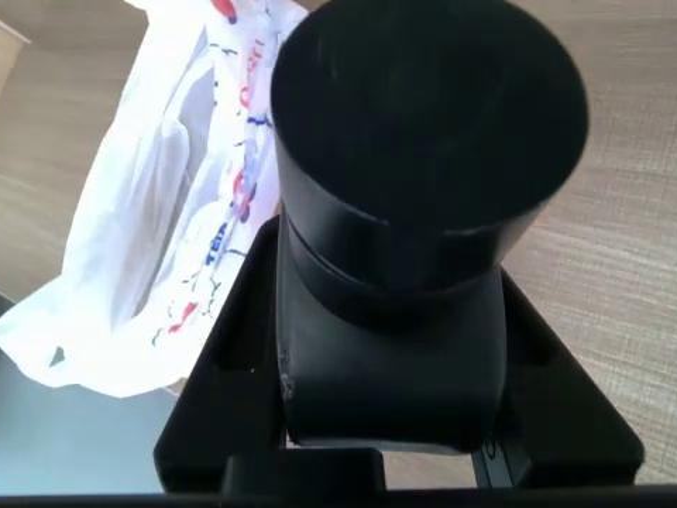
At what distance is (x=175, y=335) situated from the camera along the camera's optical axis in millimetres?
347

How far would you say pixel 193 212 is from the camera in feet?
1.13

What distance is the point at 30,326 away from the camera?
1.056 feet

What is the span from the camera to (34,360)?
12.31 inches

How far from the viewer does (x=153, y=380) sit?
350mm

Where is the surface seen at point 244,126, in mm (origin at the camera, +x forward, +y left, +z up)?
(322, 67, 91)

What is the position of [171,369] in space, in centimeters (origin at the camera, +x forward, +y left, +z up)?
(35.5, 13.3, -9.1)

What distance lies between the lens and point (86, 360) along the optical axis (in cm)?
33.0

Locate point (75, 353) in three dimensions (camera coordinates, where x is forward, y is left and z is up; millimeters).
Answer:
(326, 194, -73)

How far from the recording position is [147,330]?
1.113 feet

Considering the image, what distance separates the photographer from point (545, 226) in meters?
0.28

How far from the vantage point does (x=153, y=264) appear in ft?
1.37
